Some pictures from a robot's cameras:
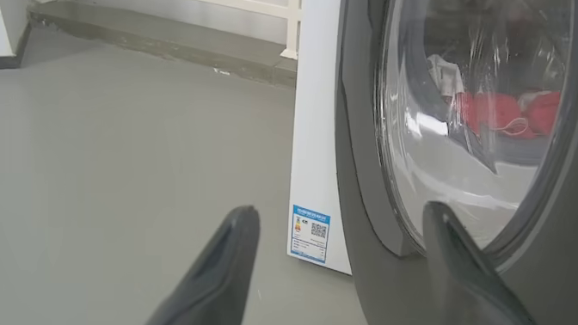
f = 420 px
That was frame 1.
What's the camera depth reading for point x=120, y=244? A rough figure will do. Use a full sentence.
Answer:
Point x=120, y=244 is at a depth of 30 inches.
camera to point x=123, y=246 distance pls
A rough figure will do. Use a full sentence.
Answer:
The depth at point x=123, y=246 is 30 inches.
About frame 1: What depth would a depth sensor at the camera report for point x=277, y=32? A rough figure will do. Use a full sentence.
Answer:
Relative to the camera, point x=277, y=32 sits at a depth of 57 inches.
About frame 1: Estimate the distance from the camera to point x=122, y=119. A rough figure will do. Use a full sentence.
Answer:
The range from the camera to point x=122, y=119 is 44 inches.
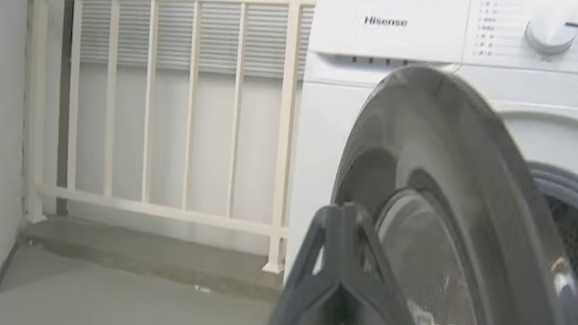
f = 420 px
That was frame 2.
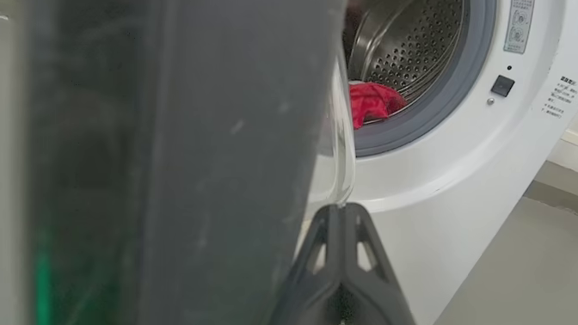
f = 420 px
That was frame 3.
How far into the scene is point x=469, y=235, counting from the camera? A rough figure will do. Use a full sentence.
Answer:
Point x=469, y=235 sits 21 inches from the camera.
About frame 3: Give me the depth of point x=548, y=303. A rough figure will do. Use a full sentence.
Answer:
The depth of point x=548, y=303 is 37 inches.
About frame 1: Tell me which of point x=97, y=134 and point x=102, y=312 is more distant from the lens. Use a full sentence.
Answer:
Seen from the camera, of point x=97, y=134 and point x=102, y=312 the further one is point x=97, y=134.
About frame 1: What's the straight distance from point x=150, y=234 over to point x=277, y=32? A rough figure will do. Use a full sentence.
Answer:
From point x=150, y=234 to point x=277, y=32 it is 35 inches.
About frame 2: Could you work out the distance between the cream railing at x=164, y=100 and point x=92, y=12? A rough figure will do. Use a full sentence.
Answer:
The 3D distance between the cream railing at x=164, y=100 and point x=92, y=12 comes to 16 inches.
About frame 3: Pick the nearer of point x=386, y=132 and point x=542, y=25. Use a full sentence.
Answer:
Between point x=386, y=132 and point x=542, y=25, the one closer to the camera is point x=542, y=25.
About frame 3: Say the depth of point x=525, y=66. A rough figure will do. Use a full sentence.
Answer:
Point x=525, y=66 is at a depth of 17 inches.
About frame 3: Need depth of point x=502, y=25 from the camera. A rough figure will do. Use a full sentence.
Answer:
In camera coordinates, point x=502, y=25 has a depth of 17 inches.
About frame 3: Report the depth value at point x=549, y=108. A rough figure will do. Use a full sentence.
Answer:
From the lens, point x=549, y=108 is about 17 inches away.
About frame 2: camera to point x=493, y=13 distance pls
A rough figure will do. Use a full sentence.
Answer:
Point x=493, y=13 sits 19 inches from the camera.
